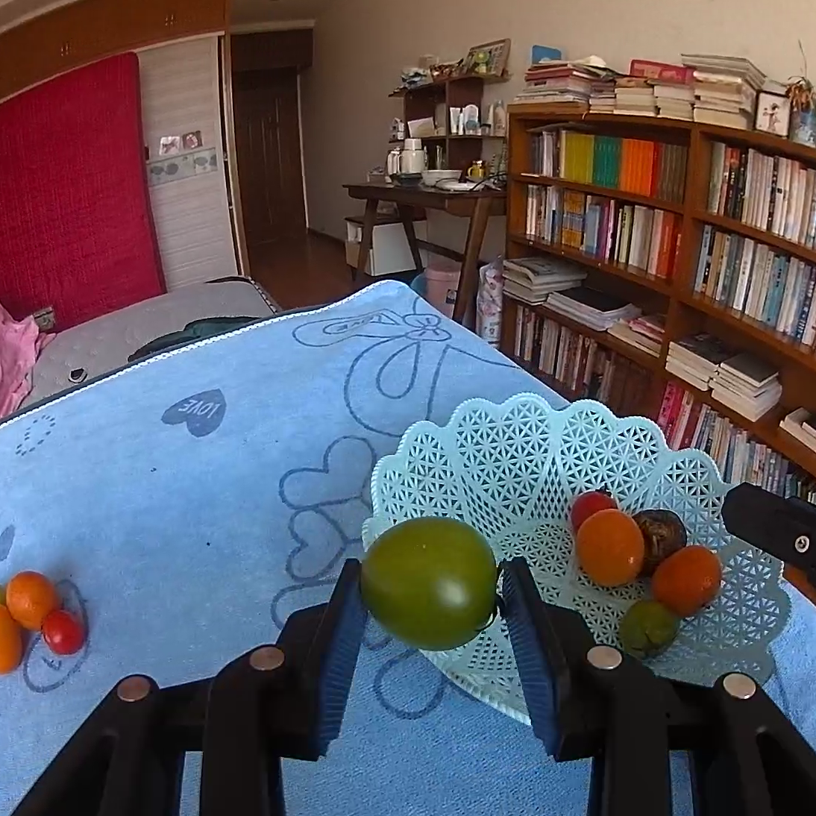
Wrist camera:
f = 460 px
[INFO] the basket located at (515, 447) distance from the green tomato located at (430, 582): 7.6 in.
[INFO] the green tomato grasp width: 1.3 in.
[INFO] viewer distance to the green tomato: 4.0 in.
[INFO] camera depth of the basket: 11.2 in.
